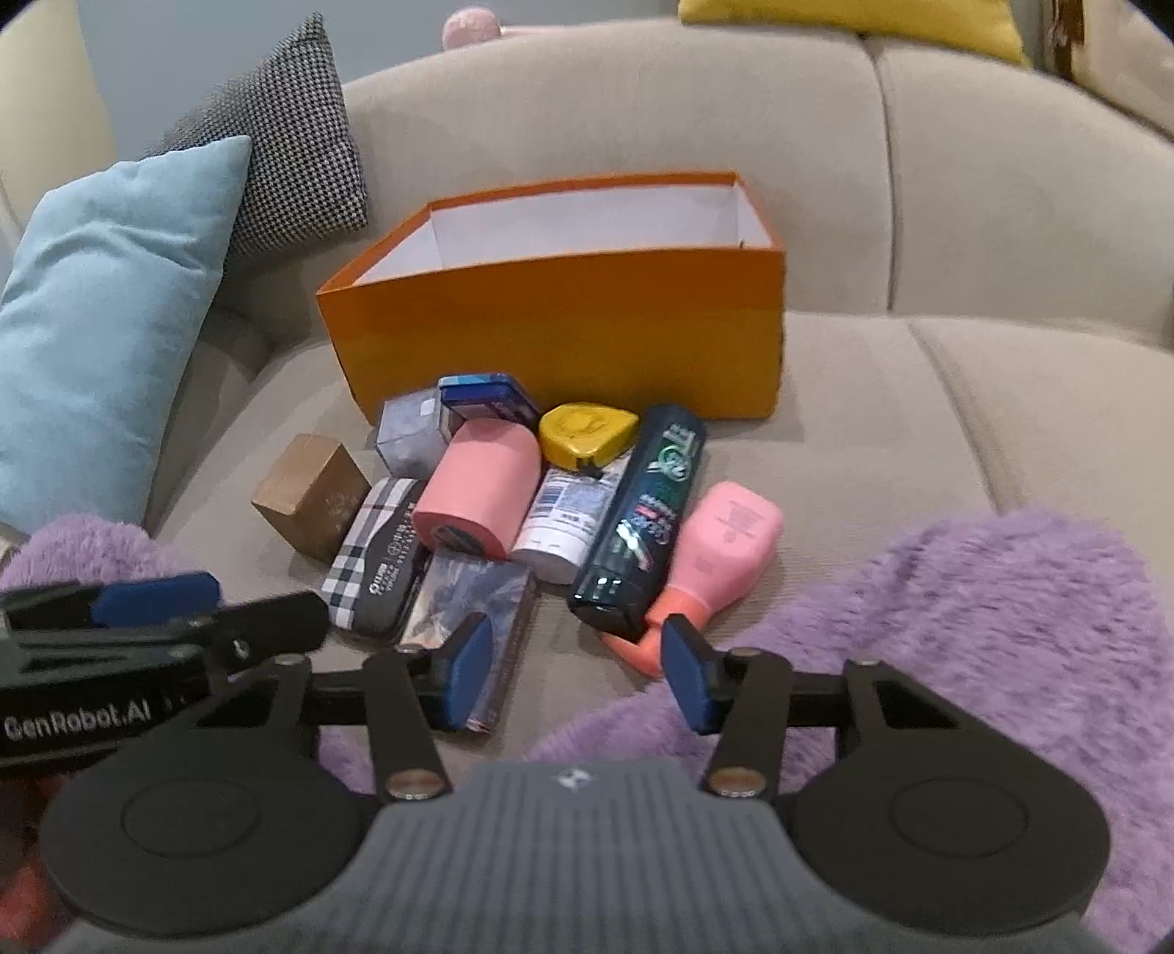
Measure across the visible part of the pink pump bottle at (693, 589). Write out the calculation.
True size ≈ 10.0 cm
Edges: (638, 669), (760, 495)
Size in the image = sqrt((760 - 638)^2 + (669 - 495)^2) = 213 px
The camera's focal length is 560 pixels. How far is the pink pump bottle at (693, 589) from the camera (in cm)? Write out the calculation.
Distance = focal length * true size / size in the image = 560 * 10.0 / 213 = 26.3 cm
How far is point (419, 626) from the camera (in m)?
0.284
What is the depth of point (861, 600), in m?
0.188
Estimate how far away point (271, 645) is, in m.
0.158
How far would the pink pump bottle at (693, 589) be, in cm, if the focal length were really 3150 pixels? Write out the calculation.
Distance = focal length * true size / size in the image = 3150 * 10.0 / 213 = 147.9 cm
